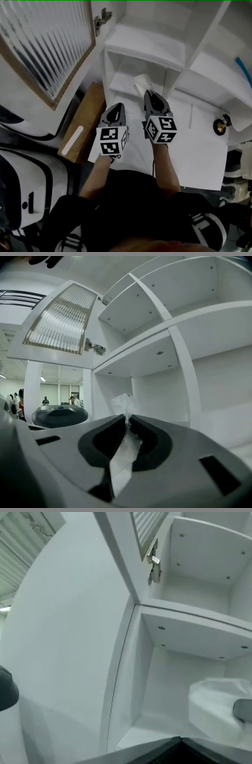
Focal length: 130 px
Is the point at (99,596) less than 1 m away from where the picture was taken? yes
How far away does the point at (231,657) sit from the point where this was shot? 0.288 m
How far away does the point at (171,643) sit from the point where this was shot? 0.353 m
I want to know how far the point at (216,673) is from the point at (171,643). 0.206 m
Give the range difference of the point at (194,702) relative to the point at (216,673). -0.206 m
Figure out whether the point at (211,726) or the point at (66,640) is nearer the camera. the point at (211,726)
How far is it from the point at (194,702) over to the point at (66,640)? 0.619 m
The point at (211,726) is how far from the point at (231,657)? 0.260 m
